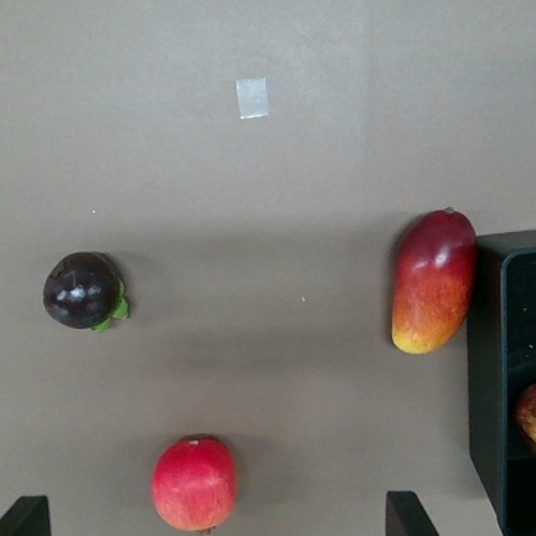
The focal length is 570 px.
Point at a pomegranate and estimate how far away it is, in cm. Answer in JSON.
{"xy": [196, 482], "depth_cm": 47.8}
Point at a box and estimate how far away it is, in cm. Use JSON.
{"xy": [488, 373], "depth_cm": 45.1}
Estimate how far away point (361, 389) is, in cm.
52.3
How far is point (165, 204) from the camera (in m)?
0.48
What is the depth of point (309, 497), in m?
0.55
